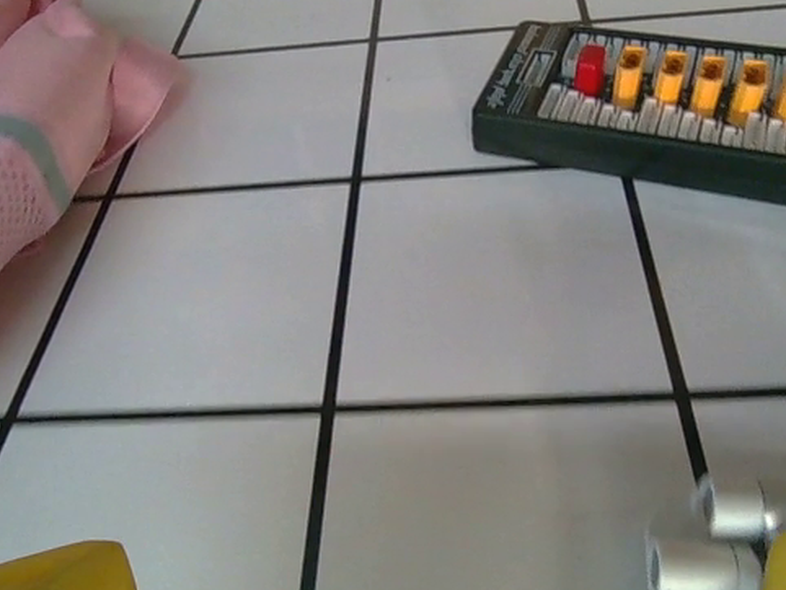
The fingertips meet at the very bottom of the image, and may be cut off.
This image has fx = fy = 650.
Euclidean distance, fingertips → the flat black gadget at (x=692, y=100)? Use a full sentence.

The flat black gadget at (x=692, y=100) lies roughly 19.9 cm from the fingertips.

Should the jaws be shifted right to match up with the rounded silvery metal fitting at (x=724, y=581)?

Yes

In the camera on the hand, the rounded silvery metal fitting at (x=724, y=581) is how much up or down from the gripper center line? Use a full sentence.

Looking through the wrist camera, the vertical separation between the gripper's forward line and the rounded silvery metal fitting at (x=724, y=581) is 3.2 cm down.

